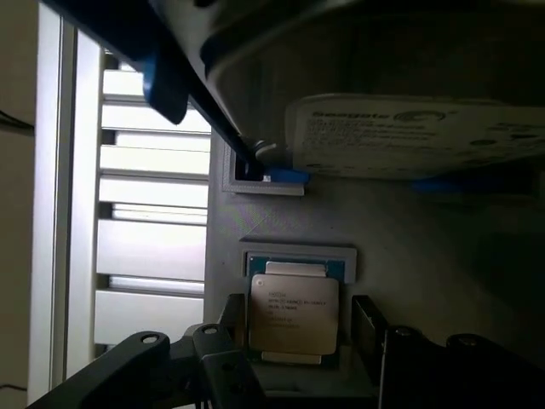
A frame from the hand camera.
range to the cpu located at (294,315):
6.1 inches
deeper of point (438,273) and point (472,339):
point (438,273)
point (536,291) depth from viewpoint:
6.5 inches
